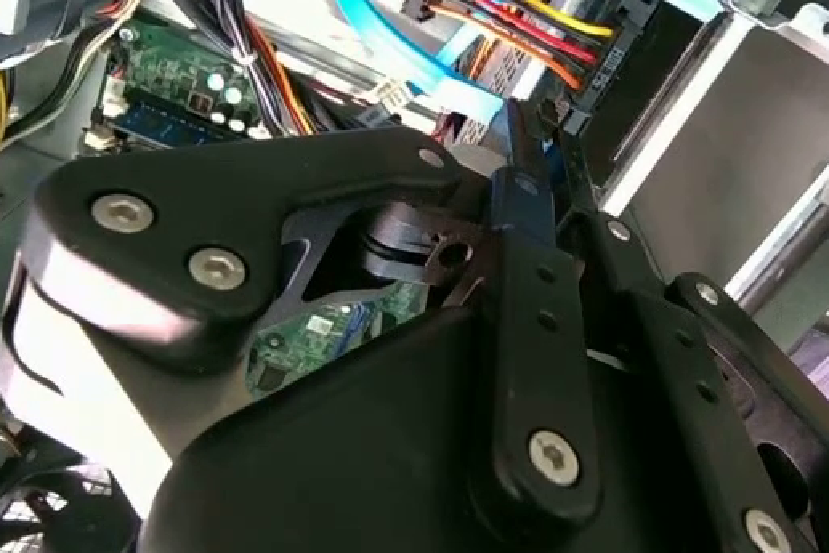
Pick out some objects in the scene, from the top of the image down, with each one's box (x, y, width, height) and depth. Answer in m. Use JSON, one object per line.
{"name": "green circuit board", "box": [109, 21, 151, 115], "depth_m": 0.297}
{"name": "black cable bundle", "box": [3, 21, 108, 120], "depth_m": 0.297}
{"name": "blue flat cable", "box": [436, 24, 45, 40], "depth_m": 0.252}
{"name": "black cable bundle", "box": [290, 75, 61, 56], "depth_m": 0.257}
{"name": "green circuit board", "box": [247, 282, 180, 116], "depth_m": 0.385}

